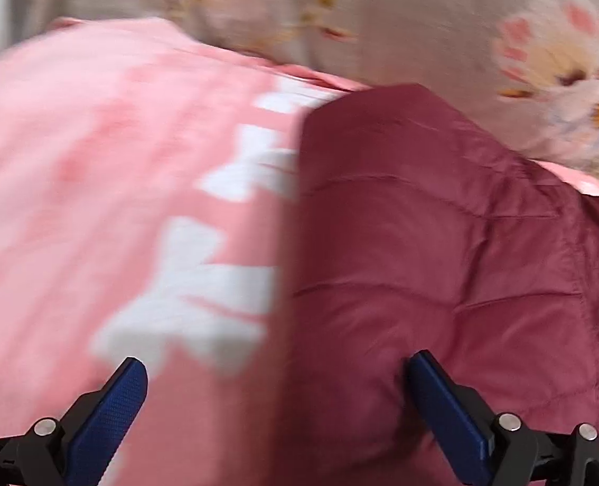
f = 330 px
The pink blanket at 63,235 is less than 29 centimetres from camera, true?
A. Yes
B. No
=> A
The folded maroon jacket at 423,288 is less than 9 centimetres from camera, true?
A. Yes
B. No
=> B
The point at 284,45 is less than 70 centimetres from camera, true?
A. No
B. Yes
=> B
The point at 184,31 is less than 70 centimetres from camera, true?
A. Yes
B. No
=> A
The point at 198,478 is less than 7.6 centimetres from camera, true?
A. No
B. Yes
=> A
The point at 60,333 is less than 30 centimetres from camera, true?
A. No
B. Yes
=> B
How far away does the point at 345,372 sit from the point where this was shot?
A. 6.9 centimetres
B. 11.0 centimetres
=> B
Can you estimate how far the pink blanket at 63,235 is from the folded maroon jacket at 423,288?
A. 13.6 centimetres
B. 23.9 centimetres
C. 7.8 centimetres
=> B
